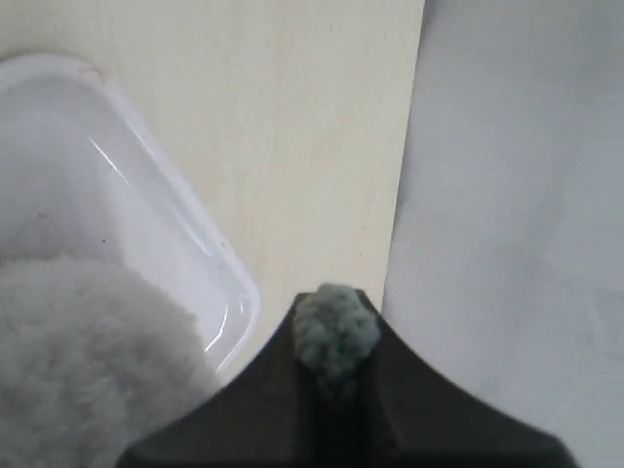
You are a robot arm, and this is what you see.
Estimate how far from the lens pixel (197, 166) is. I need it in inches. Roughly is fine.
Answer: 9 in
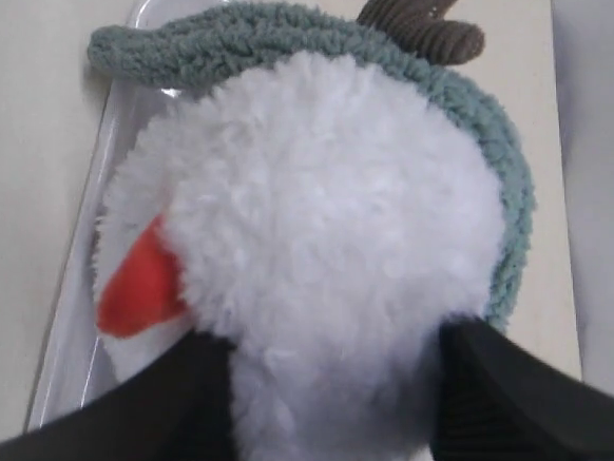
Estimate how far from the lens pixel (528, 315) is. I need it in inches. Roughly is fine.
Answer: 16 in
